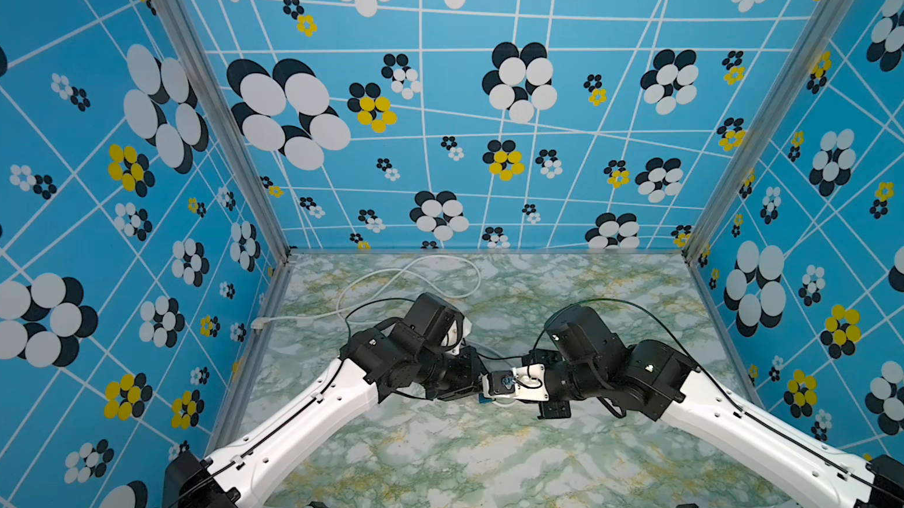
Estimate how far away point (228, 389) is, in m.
1.009
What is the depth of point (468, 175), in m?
1.089
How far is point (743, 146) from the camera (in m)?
0.994
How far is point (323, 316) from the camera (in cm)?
109.1
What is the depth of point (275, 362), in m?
1.009
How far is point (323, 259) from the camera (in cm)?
121.2
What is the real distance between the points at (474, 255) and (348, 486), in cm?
67.2
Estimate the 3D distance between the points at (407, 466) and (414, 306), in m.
0.431
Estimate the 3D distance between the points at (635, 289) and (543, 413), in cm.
67.0
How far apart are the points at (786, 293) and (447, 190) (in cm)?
80.7
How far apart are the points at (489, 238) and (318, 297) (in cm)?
50.5
